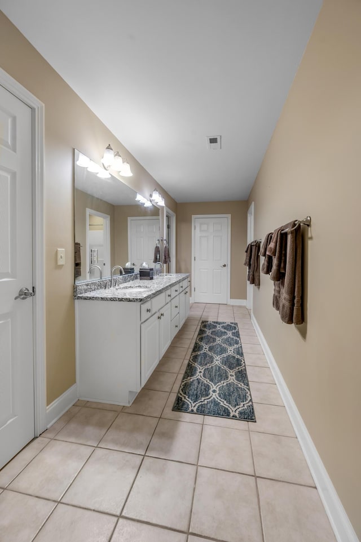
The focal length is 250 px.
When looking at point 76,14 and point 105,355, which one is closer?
point 76,14

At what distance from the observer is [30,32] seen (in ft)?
4.48

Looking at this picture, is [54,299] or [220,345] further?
[220,345]

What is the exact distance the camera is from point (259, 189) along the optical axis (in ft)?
11.4

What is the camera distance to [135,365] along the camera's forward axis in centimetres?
181

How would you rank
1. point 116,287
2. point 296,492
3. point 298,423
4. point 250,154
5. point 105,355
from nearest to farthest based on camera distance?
point 296,492, point 298,423, point 105,355, point 116,287, point 250,154

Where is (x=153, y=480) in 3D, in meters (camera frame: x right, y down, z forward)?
(-0.13, 1.04, 1.22)

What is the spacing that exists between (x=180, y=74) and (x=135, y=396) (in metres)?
2.38

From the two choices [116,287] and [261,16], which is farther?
[116,287]

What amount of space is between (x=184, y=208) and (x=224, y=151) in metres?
2.71

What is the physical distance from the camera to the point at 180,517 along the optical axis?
1052mm

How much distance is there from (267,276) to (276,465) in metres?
1.79

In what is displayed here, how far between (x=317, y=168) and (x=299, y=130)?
49 centimetres

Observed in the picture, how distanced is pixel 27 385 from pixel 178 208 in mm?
4729

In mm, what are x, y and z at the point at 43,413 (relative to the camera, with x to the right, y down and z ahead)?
(-867, 903, 1560)

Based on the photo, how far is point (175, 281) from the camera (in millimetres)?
2973

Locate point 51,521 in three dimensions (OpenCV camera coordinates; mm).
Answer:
(-546, 1057, 1037)

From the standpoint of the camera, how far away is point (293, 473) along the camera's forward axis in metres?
1.26

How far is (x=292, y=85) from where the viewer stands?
1760 millimetres

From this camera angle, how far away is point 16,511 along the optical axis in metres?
1.07

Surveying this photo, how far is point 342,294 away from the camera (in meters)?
1.01

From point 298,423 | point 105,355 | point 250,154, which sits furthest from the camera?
point 250,154

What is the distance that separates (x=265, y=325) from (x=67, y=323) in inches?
82.3
